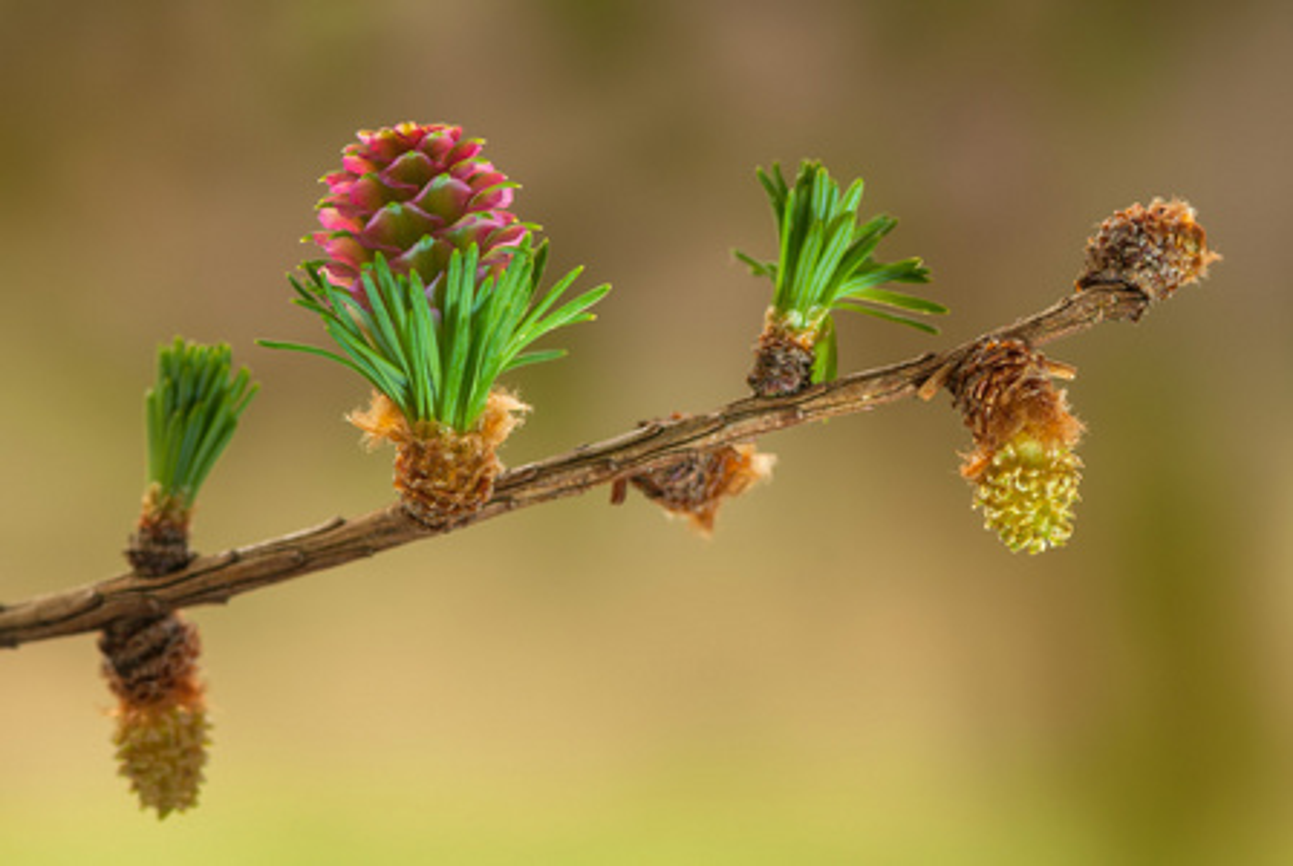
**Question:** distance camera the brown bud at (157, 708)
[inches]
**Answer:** 4.1 in

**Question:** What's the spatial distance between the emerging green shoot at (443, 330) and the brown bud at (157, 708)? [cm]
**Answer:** 2.9 cm

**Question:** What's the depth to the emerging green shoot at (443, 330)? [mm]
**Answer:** 91 mm

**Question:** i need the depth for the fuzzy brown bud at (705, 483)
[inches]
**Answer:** 4.0 in

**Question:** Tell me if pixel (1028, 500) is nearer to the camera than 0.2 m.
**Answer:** yes

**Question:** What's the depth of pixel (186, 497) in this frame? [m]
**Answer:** 0.105 m

